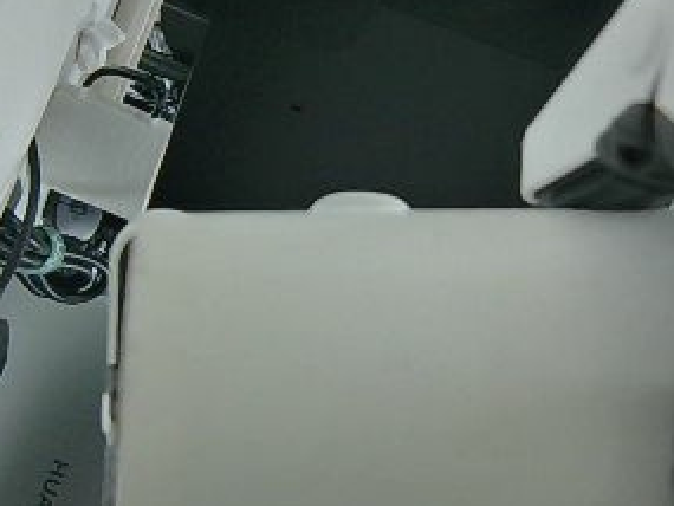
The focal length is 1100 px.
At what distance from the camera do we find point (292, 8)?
0.693 metres

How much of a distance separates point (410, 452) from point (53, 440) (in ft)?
2.315

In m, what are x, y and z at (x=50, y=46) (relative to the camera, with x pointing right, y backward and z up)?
(-0.112, -0.440, 0.081)

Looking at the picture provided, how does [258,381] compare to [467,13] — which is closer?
[258,381]

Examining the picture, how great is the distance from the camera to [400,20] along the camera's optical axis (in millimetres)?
686

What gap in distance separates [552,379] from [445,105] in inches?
23.08

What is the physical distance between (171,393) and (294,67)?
597 mm

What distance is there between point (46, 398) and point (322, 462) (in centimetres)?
70.5

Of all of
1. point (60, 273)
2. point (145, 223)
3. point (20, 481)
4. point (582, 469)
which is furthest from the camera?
point (20, 481)

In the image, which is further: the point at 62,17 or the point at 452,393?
the point at 62,17

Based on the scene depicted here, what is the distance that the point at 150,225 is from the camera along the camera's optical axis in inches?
5.02

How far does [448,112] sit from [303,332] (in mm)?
585

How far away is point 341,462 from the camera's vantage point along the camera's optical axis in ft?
0.356

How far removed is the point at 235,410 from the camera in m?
0.111

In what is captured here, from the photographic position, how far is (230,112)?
0.701 m

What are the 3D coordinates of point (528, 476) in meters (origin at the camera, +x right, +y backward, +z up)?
(0.019, -0.108, -0.022)

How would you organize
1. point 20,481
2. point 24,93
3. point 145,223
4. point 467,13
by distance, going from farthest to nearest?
point 20,481 > point 467,13 > point 24,93 > point 145,223

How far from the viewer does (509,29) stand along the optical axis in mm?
680

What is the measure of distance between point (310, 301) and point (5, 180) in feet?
1.180

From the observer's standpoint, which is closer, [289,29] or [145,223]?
[145,223]

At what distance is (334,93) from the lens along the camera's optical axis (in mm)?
693

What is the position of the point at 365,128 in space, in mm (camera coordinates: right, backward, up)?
(18, -692, 78)

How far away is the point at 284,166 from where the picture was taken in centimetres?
70.0
